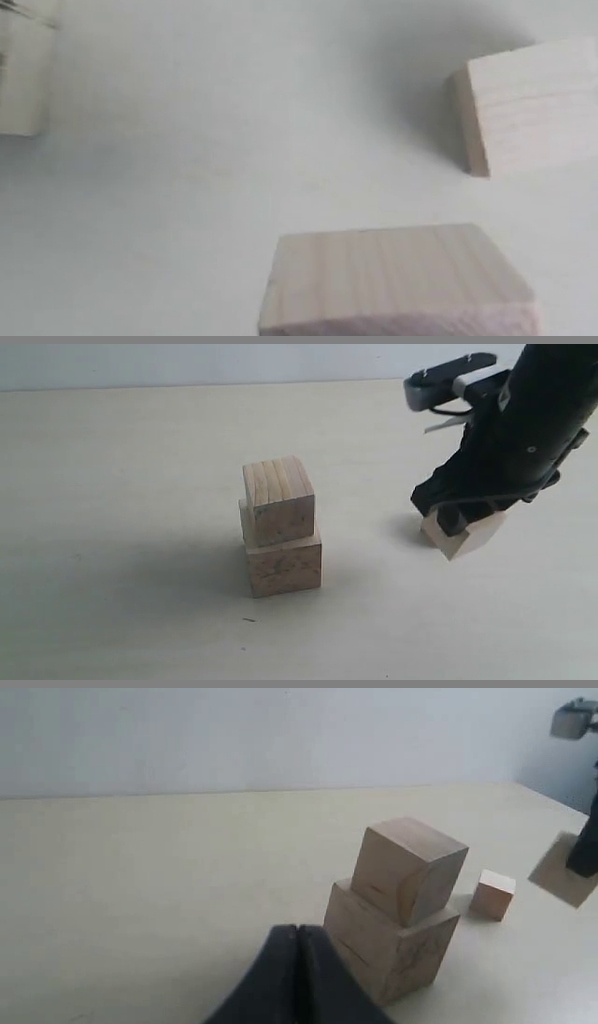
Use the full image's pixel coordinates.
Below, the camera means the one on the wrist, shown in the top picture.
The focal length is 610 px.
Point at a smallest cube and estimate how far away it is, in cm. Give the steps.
Location: (531, 107)
Edges: (518, 49), (542, 169)
Size in the image = sqrt((542 - 518)**2 + (169 - 49)**2) = 122 px
Physical size ~ 3.7 cm
Depth = focal length * physical size / size in the image = 610 * 3.7 / 122 = 18.5 cm
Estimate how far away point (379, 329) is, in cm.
10.2
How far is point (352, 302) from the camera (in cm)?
10.7
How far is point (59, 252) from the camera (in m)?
0.235
